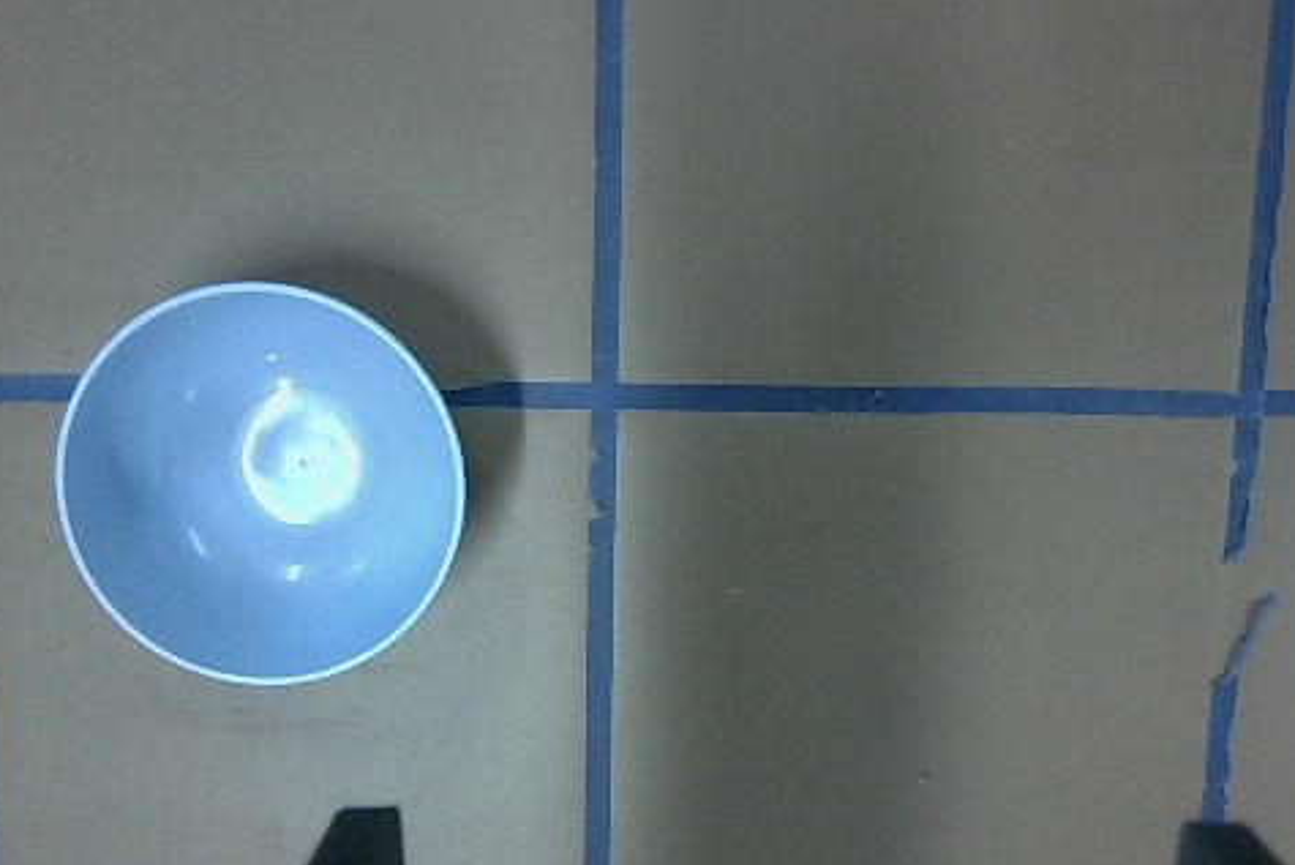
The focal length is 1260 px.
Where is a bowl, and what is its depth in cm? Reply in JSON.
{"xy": [257, 462], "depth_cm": 47.0}
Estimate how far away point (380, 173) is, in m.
0.46
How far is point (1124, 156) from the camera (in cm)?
45.5
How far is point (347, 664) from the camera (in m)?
0.43
